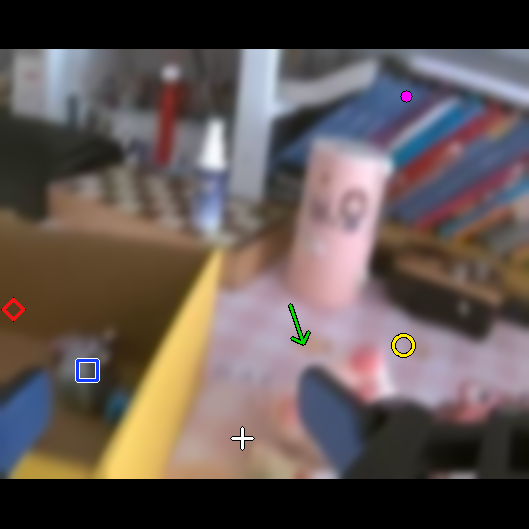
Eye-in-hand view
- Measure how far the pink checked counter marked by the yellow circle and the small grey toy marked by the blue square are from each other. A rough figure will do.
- About 30 centimeters apart.
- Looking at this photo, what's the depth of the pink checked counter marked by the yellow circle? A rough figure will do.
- Roughly 50 centimeters.
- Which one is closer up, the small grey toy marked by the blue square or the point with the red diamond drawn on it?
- The small grey toy marked by the blue square is closest.
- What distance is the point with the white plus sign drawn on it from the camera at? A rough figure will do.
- I'd say 36 centimeters.
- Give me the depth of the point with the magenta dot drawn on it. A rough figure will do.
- About 63 centimeters.
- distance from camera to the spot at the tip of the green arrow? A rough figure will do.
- About 48 centimeters from the camera.
